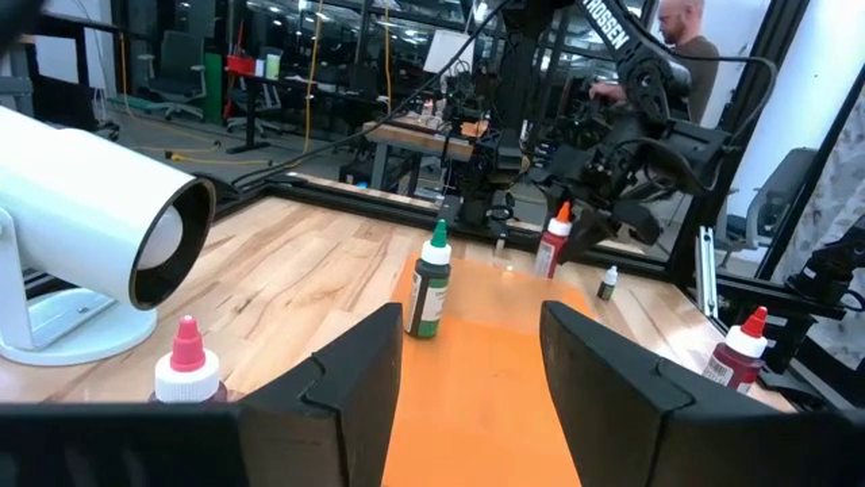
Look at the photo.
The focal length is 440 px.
In image pixel coordinates, with x growing rightward, does the pink bottle at pixel x=734, y=365 have a smaller x value than the pink-topped bottle at pixel x=187, y=367?
no
Sweeping your eyes across the image from right to left, which do you reach first, the pink bottle at pixel x=734, y=365 or the green bottle at pixel x=434, y=263?
the pink bottle
After mirroring the image horizontally, which of the two has the smaller x coordinate, the pink-topped bottle at pixel x=187, y=367 or the green bottle at pixel x=434, y=263?
the green bottle
If they were matching objects, which would take up more pixels in this wrist-camera shot, the pink bottle at pixel x=734, y=365 or the pink-topped bottle at pixel x=187, y=367?
the pink-topped bottle
Is it correct to say that the pink bottle at pixel x=734, y=365 sits farther from the camera than the pink-topped bottle at pixel x=187, y=367?
yes
